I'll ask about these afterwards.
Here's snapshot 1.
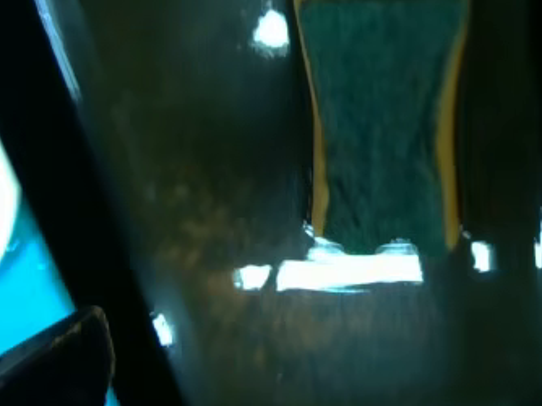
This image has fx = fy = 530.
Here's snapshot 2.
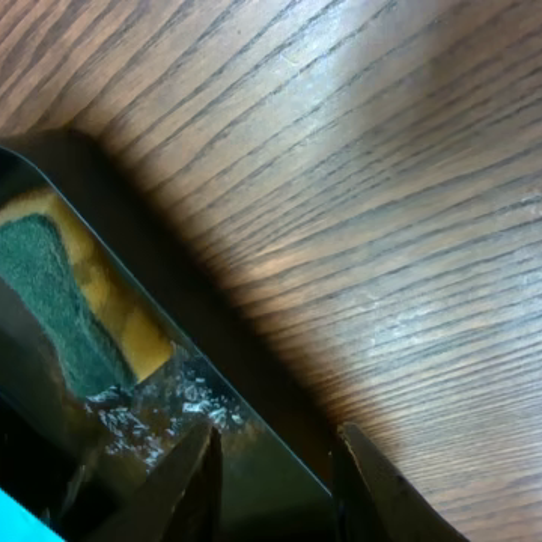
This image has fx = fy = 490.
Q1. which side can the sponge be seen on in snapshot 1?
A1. right

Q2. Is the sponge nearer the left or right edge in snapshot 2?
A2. left

